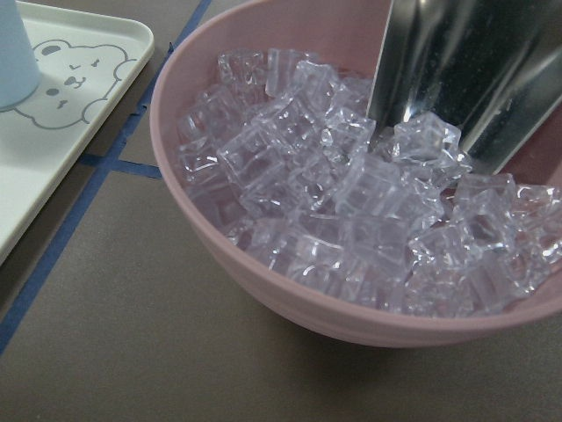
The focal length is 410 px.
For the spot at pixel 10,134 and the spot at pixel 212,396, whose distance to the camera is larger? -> The spot at pixel 10,134
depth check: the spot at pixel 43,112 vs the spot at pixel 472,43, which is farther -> The spot at pixel 43,112
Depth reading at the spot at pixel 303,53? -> 24.4 cm
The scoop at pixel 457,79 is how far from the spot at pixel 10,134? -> 29.4 cm
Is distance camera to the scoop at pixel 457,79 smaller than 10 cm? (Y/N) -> N
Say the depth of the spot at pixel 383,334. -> 13.6 cm
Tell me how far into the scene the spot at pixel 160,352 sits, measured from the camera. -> 20.7 cm
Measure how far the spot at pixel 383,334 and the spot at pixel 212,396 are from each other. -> 10.2 cm
